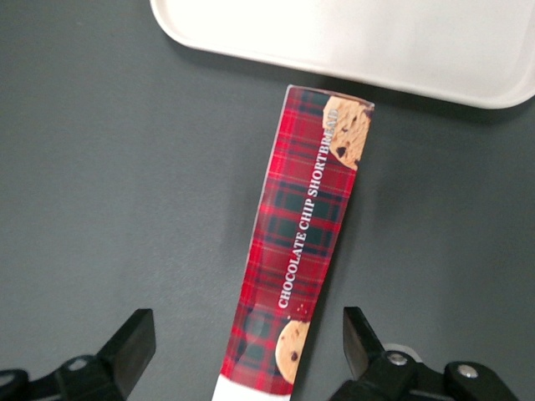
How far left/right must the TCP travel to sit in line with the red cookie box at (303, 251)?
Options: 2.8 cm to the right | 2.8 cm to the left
2.8 cm to the right
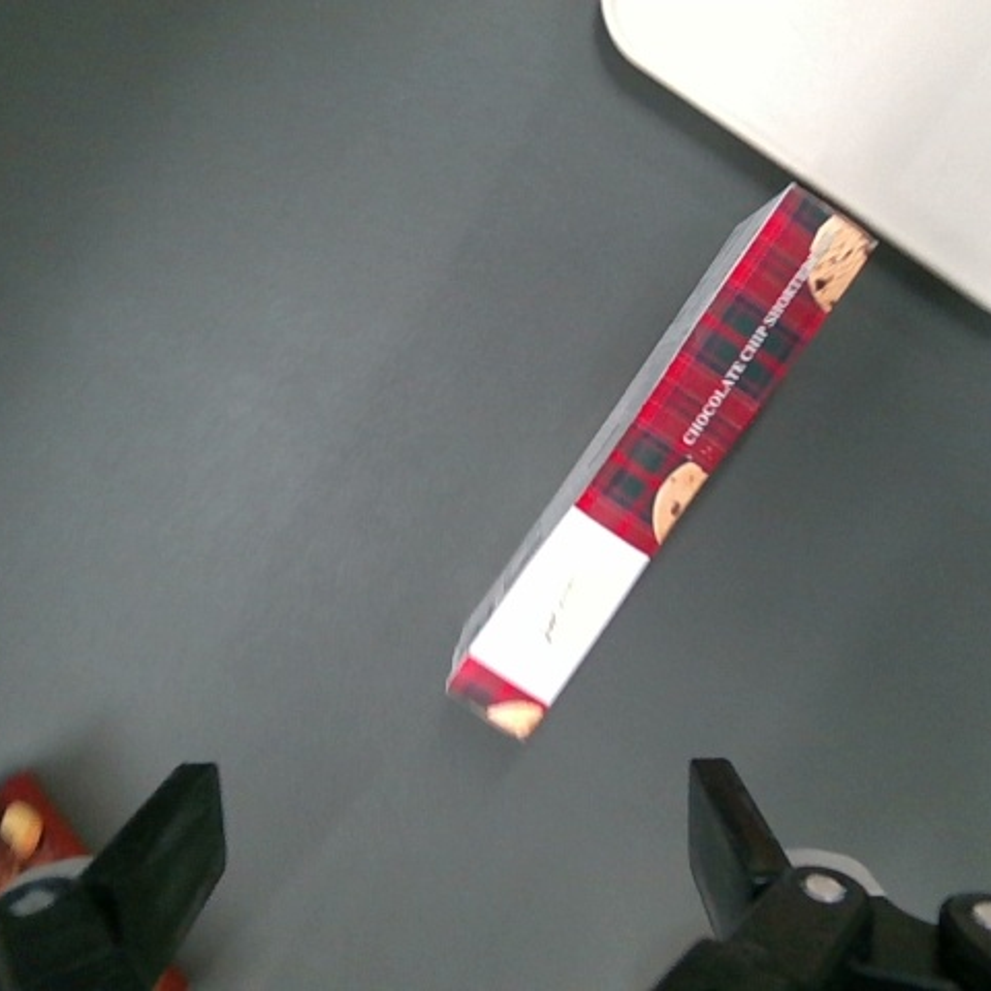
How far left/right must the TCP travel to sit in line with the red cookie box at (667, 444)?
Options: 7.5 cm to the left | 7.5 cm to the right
7.5 cm to the right
